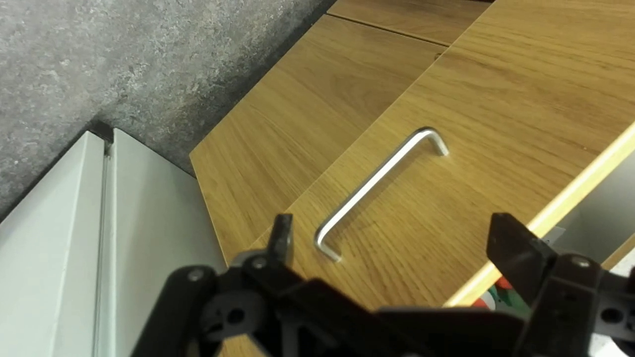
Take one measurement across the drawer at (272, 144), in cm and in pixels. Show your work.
Actual span ≈ 45.2 cm
Opposite edges: (208, 209), (385, 31)
Span in pixels = √((385 − 208)² + (209 − 31)²) = 251 px
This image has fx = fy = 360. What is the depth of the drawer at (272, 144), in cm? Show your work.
Distance = focal length × actual span ÷ span in pixels = 360 × 45.2 ÷ 251 = 64.8 cm
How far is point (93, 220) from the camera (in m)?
0.535
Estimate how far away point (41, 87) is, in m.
0.789
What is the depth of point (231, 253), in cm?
56.0
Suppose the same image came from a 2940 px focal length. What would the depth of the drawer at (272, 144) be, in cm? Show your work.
Distance = focal length × actual span ÷ span in pixels = 2940 × 45.2 ÷ 251 = 529.4 cm
